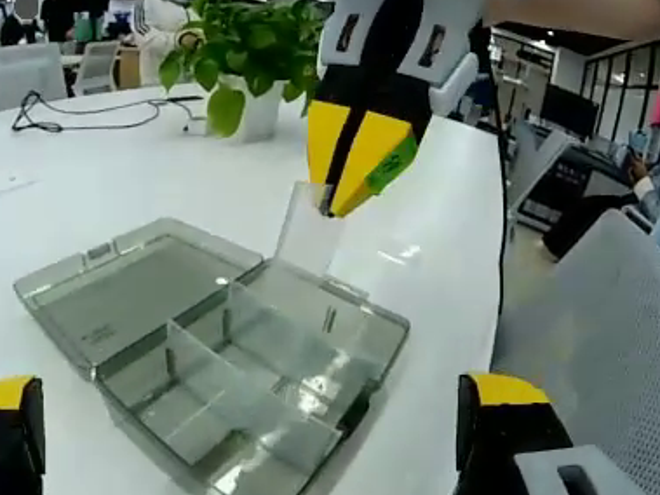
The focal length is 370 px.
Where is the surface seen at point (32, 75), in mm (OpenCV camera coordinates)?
(-883, -526, 755)

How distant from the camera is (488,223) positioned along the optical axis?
56.6cm

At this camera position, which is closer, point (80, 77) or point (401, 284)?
point (401, 284)

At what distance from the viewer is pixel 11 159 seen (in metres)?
0.42

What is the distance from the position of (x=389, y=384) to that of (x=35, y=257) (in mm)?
324

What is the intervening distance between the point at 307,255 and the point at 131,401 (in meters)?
0.14

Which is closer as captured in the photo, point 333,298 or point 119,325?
point 119,325

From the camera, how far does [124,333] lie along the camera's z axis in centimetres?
19.4

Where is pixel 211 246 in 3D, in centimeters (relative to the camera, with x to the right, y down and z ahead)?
(-9.8, 0.0, 29.5)

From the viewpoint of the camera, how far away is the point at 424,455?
0.665 feet

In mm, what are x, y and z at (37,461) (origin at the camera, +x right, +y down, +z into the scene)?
(-67, 56, 58)

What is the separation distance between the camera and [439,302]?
13.89 inches

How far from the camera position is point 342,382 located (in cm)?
24.2

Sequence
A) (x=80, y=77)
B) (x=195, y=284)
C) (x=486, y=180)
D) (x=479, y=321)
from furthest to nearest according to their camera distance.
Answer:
(x=80, y=77) → (x=486, y=180) → (x=479, y=321) → (x=195, y=284)

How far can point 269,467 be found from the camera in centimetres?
17.6

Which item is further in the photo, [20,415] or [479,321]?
[479,321]

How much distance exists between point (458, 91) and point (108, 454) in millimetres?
251

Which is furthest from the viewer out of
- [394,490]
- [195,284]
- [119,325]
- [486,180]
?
[486,180]

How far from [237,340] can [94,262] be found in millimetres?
128

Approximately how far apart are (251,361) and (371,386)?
91 millimetres

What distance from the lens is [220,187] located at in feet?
1.55

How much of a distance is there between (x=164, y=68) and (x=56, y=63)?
0.69 m

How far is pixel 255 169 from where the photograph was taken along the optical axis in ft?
1.81
